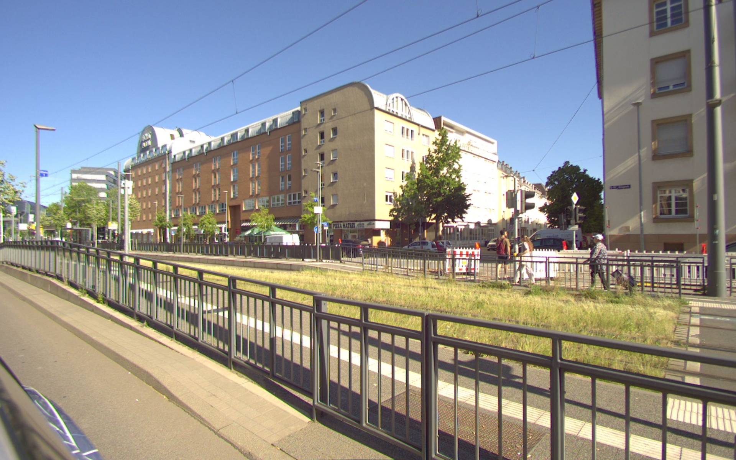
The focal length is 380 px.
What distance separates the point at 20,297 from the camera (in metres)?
9.20

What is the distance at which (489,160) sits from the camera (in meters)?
68.7

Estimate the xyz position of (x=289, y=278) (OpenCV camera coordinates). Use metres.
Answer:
(-2.71, 1.83, 14.32)

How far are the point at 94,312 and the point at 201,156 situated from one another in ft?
237

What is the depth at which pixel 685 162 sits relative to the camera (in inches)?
743

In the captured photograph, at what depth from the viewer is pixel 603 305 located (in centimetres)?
798

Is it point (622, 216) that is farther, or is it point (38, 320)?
point (622, 216)

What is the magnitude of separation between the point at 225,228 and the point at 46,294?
60.5 meters

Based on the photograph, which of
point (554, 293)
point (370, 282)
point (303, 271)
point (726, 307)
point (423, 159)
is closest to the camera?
point (726, 307)

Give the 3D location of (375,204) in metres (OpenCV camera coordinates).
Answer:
(1.44, -2.66, 42.90)

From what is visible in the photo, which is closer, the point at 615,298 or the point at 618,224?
the point at 615,298

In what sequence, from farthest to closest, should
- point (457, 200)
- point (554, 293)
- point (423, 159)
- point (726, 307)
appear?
point (423, 159) → point (457, 200) → point (554, 293) → point (726, 307)

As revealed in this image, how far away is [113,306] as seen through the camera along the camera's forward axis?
6.78 meters

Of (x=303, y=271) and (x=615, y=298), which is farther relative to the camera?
(x=303, y=271)

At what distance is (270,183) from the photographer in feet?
188

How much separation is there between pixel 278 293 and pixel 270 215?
159 feet

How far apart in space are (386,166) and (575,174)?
2723cm

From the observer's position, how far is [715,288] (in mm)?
11042

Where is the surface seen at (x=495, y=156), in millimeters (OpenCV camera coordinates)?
(24314, -12782, 69910)

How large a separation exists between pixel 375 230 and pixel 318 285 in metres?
33.6

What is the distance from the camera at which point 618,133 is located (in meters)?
20.8

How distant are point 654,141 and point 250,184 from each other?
174 ft

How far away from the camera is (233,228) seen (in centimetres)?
6627
